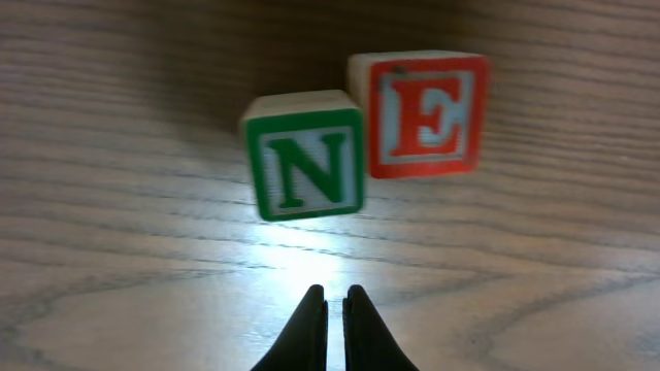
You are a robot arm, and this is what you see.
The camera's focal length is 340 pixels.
Let me know whether the spot at pixel (121, 174) is farther from the camera than 220 mm. (Y/N)
=> N
Along the viewing direction, how far away is the spot at pixel (145, 88)? Tell me briefly.
=> 101 mm from the camera.
Can you measure the spot at pixel (518, 62) to the spot at pixel (598, 21)? Tell me briefly.
=> Just about 27 mm.
When you look at this picture and think about how far things are from the camera, which would you say is nearer, the spot at pixel (642, 121) or the spot at pixel (263, 179)? Answer in a sentence.
=> Pretty sure it's the spot at pixel (263, 179).
What is the distance between the camera and the spot at pixel (598, 21)? Tell me briefly.
=> Around 106 mm.
how far is it the spot at pixel (263, 179) to the spot at pixel (642, 121)
Tell me briefly.
=> approx 139 mm
Could you estimate how far the spot at pixel (131, 46) is from the camera? Answer in a sentence.
=> Its depth is about 97 mm.
